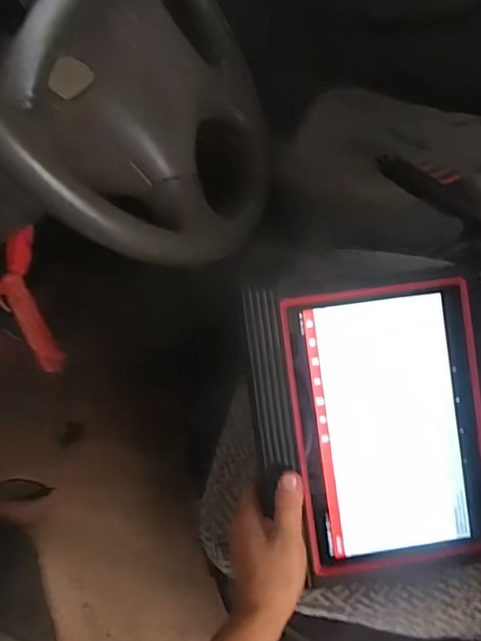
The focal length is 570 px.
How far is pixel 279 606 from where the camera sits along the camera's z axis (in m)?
0.433

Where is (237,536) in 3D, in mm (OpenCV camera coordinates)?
(0, 187, 471)

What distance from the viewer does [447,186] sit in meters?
0.825

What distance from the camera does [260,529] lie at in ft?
1.514

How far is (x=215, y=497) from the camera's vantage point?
0.567 m

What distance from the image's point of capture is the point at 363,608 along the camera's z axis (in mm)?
500

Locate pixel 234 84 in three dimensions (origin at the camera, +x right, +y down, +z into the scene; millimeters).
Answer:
(-2, -245, 626)

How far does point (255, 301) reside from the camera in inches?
18.91

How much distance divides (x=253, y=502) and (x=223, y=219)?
0.868 ft

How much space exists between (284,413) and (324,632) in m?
0.280

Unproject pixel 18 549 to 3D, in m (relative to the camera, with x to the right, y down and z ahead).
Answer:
(-0.368, 0.391, 0.963)

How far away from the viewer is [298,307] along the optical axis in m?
0.482

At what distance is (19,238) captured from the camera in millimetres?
764

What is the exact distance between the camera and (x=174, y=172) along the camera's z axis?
49.7cm
